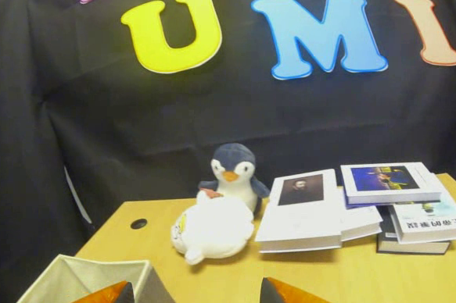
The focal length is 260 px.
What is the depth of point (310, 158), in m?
0.729
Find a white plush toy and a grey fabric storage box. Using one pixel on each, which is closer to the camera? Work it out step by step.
White plush toy: at (214, 226), depth ≈ 51.1 cm
Grey fabric storage box: at (72, 277), depth ≈ 39.4 cm
Depths: 39.4 < 51.1
Closer: grey fabric storage box
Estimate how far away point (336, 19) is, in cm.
49.3
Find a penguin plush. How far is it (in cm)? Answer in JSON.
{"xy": [231, 162], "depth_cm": 57.4}
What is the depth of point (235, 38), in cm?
62.4
